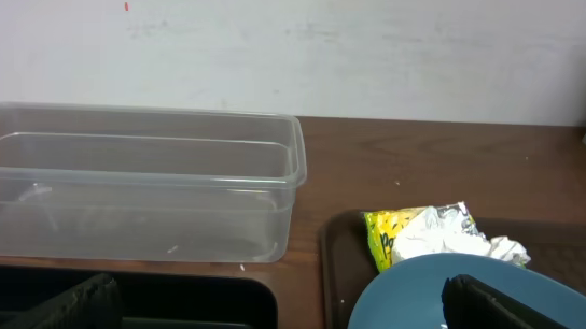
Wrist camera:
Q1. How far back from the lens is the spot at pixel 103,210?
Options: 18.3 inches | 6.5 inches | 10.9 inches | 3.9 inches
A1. 10.9 inches

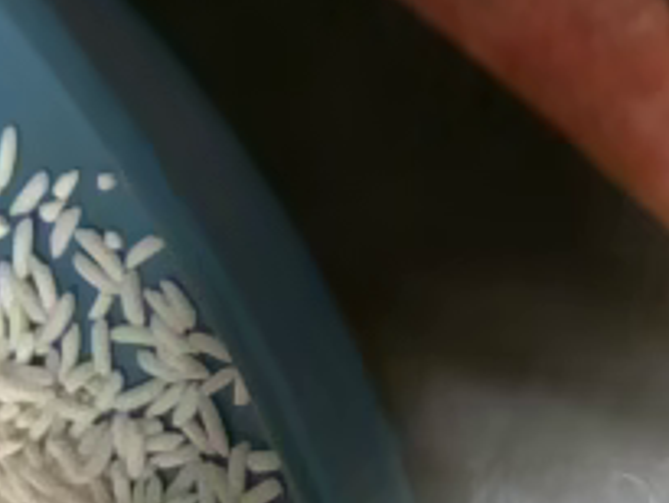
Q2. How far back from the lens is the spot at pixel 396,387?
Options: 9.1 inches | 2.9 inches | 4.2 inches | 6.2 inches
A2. 6.2 inches

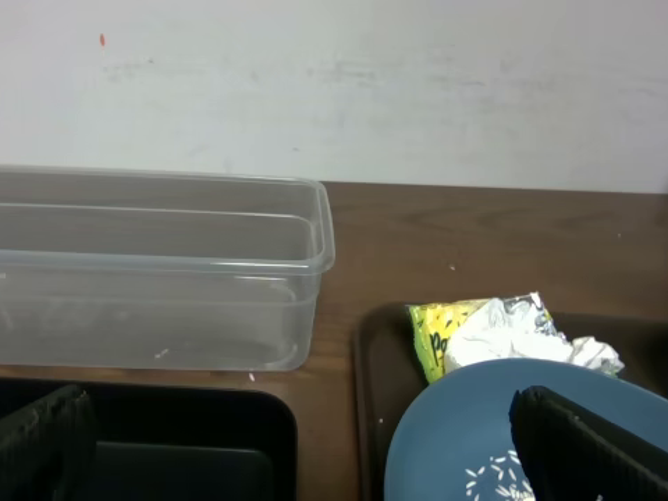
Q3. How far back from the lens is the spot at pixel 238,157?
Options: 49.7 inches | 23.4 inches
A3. 23.4 inches

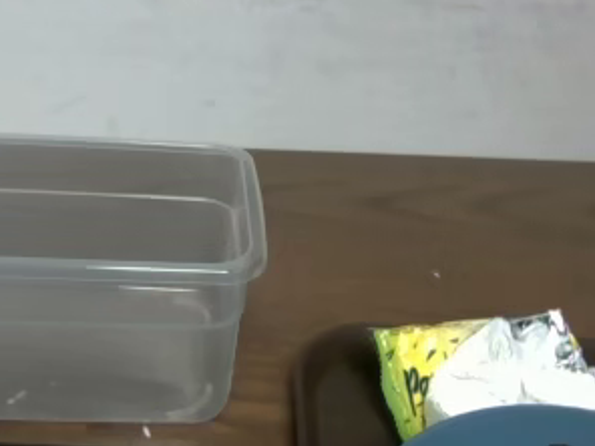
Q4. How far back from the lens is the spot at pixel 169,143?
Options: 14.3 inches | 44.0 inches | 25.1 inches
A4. 14.3 inches

